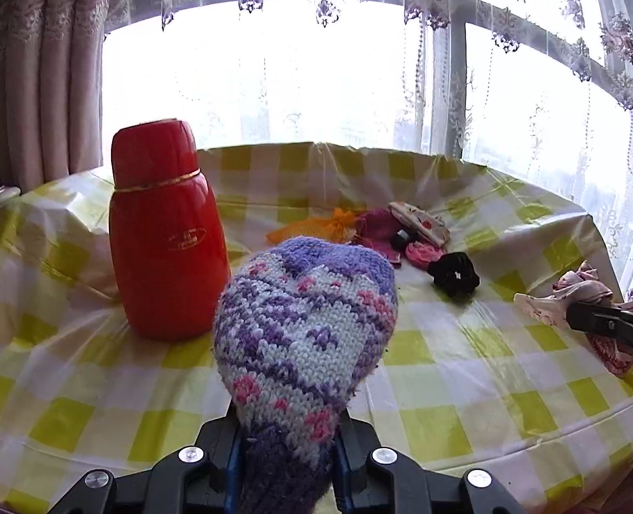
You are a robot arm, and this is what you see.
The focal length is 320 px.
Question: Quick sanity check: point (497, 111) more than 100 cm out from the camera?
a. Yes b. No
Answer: b. No

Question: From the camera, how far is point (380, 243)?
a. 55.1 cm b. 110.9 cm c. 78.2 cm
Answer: a. 55.1 cm

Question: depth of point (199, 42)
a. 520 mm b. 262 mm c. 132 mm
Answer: a. 520 mm

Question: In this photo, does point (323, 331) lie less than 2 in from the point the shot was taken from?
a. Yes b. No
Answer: b. No

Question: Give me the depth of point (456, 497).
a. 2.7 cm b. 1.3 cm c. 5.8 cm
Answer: c. 5.8 cm

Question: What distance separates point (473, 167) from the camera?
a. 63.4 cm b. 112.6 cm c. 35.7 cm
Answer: a. 63.4 cm

